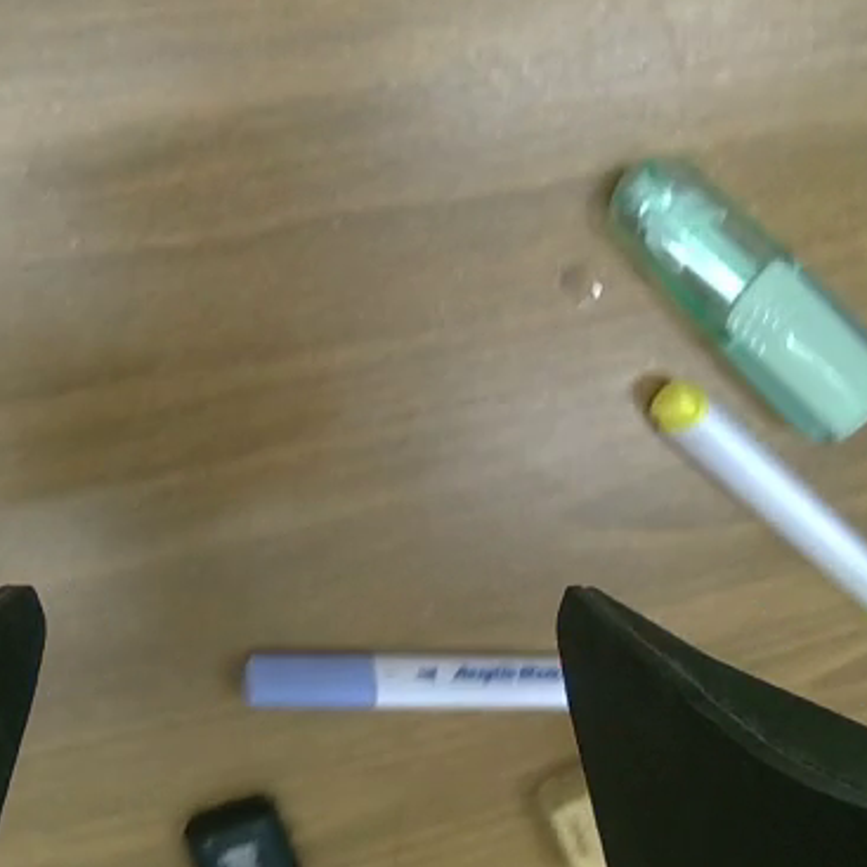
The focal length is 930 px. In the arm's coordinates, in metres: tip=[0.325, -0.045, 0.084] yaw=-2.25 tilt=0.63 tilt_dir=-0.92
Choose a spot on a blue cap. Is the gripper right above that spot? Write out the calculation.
Blue cap: pixel (279, 679)
Spot straight below the gripper: (259, 498)
Gap right in the image: about 0.003 m
Gap up in the image: about -0.042 m
Image right, in the arm's axes = (cos(yaw), sin(yaw)) = (cos(-2.25), sin(-2.25)) = (-0.628, -0.778)
Image up, in the arm's axes = (-sin(yaw), cos(yaw)) = (0.778, -0.628)
Move = gap right * image right + gap up * image up = 0.003 * (-0.628, -0.778) + (-0.042) * (0.778, -0.628) = (-0.035, 0.024) m
Goal = tip + move = (0.325, -0.045) + (-0.035, 0.024) = (0.290, -0.021) m
Distance to move = sqrt((-0.035)^2 + 0.024^2) = 0.042 m
Lined up (within 0.02 m)? 0.042 >= 0.02, so no
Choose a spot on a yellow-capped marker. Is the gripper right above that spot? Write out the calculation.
Yellow-capped marker: pixel (691, 421)
Spot straight below the gripper: (259, 498)
Gap right in the image: about 0.102 m
Gap up in the image: about 0.015 m
Image right, in the arm's axes = (cos(yaw), sin(yaw)) = (cos(-2.25), sin(-2.25)) = (-0.628, -0.778)
Image up, in the arm's axes = (-sin(yaw), cos(yaw)) = (0.778, -0.628)
Move = gap right * image right + gap up * image up = 0.102 * (-0.628, -0.778) + 0.015 * (0.778, -0.628) = (-0.052, -0.089) m
Goal = tip + move = (0.325, -0.045) + (-0.052, -0.089) = (0.273, -0.134) m
Distance to move = sqrt((-0.052)^2 + (-0.089)^2) = 0.103 m
Lined up (within 0.02 m)? 0.103 >= 0.02, so no
